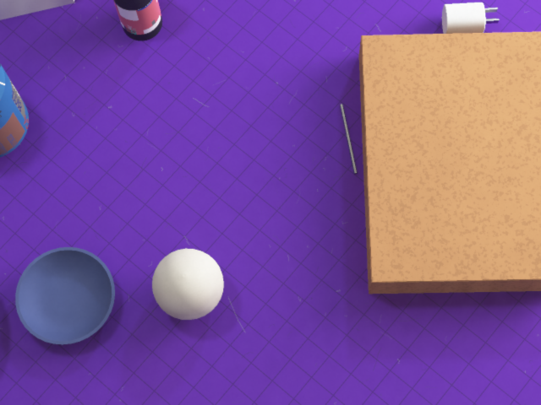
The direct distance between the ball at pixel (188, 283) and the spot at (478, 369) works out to 284 mm.
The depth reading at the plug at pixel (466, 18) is 1098 mm.
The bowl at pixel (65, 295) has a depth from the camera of 1045 mm.
